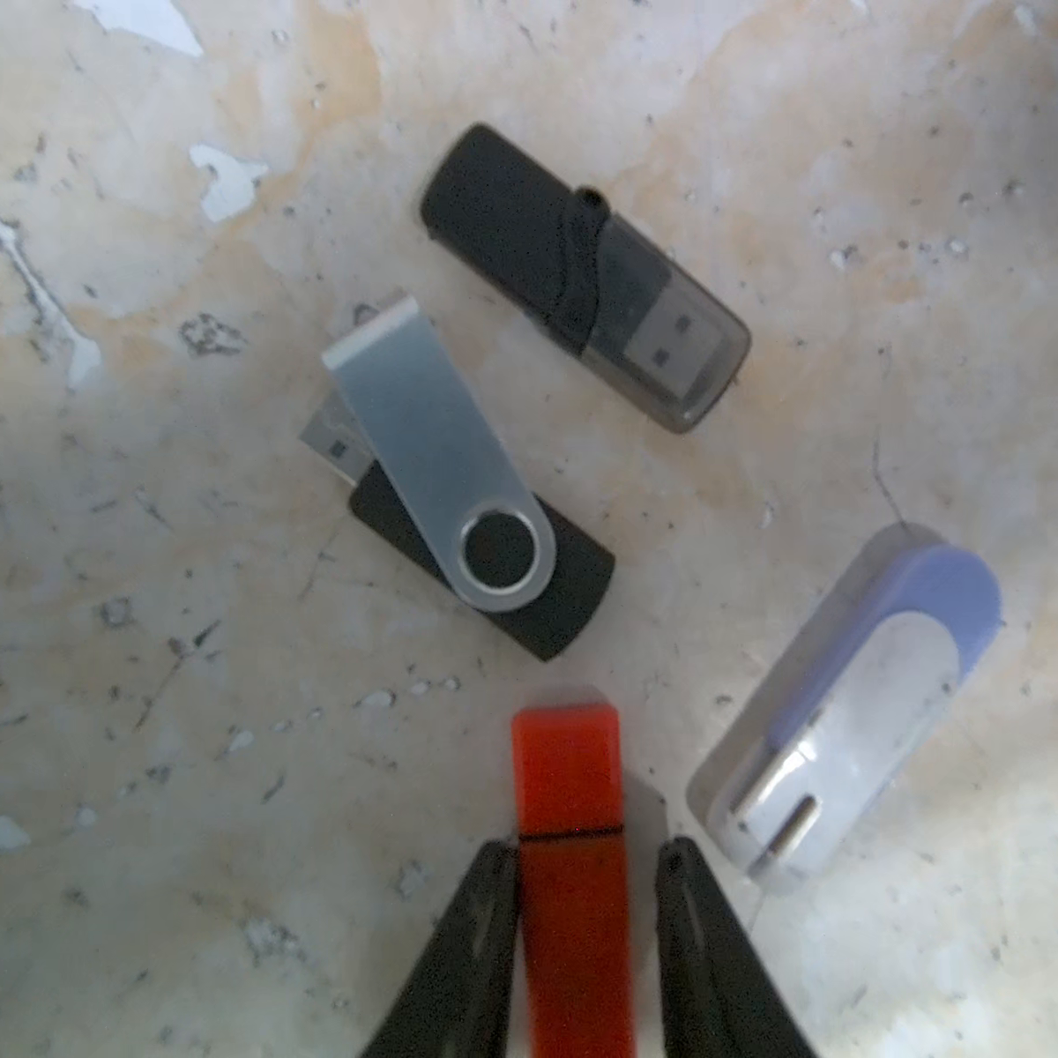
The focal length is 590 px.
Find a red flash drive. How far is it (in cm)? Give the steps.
Pixel: (567, 778)
Opposite edges: (520, 885), (626, 880)
Size in the image = sqrt((626 - 520)**2 + (885 - 880)**2) = 106 px
True size ~ 1.5 cm
Depth = focal length * true size / size in the image = 590 * 1.5 / 106 = 8.3 cm
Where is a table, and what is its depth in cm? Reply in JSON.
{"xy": [52, 642], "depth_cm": 9.0}
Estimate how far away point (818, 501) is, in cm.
9.7
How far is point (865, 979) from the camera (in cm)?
9.6
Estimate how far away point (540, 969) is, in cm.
8.6
